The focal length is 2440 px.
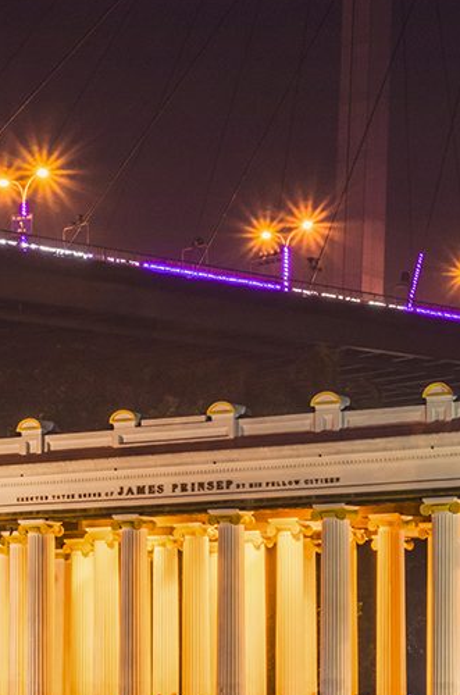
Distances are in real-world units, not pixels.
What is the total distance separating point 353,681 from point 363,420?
7.94 metres

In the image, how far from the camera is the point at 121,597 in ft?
203

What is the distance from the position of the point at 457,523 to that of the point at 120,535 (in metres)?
11.0

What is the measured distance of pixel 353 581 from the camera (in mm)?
62369

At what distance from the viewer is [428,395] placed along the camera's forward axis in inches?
2228

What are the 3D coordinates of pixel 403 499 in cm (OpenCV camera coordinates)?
(403, 353, 5678)

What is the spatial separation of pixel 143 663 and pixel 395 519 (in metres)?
7.50

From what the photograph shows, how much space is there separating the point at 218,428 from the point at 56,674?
8.55m

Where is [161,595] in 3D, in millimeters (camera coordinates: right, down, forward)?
(-1821, 6633, 65543)

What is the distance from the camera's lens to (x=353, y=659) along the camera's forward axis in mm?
61380

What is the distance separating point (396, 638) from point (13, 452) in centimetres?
1153

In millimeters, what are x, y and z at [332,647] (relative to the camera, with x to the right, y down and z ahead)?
(2443, 7112, 58238)

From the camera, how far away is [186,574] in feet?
209

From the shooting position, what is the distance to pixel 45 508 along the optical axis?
63.2m

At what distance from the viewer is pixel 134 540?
61.6 m

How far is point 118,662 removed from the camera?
6295cm

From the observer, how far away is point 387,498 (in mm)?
57094

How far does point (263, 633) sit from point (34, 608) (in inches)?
237
